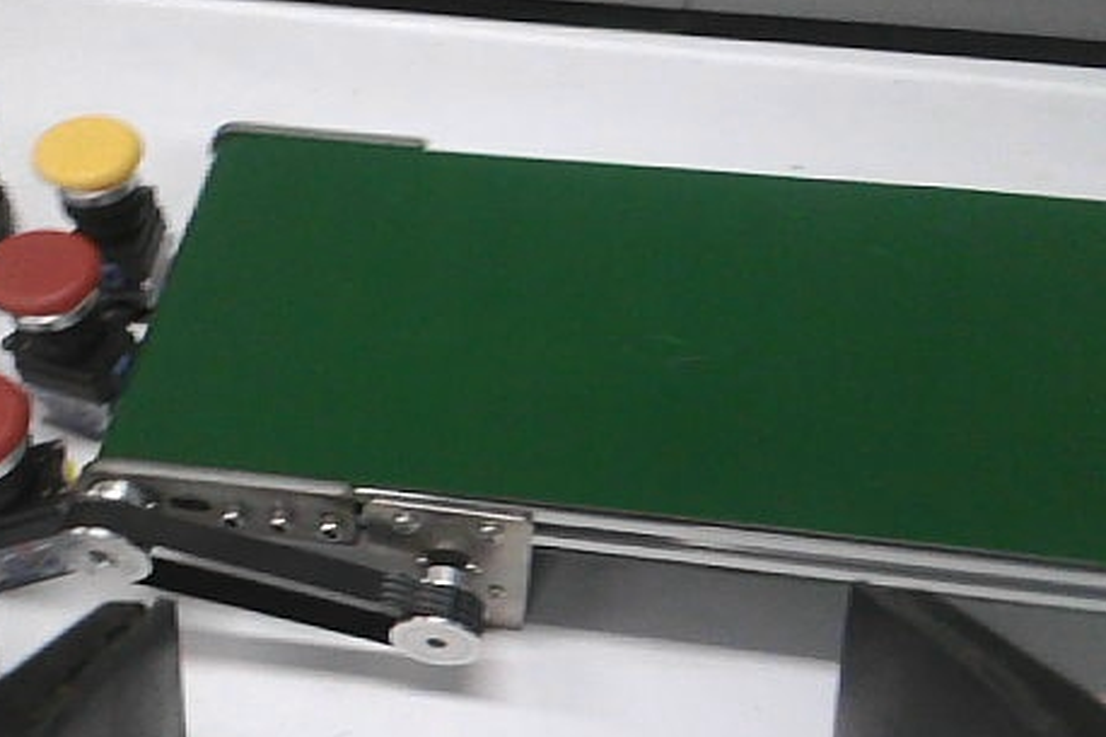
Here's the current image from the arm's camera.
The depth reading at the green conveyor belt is 14.5 inches.
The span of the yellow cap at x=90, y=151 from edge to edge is 1.4 inches.
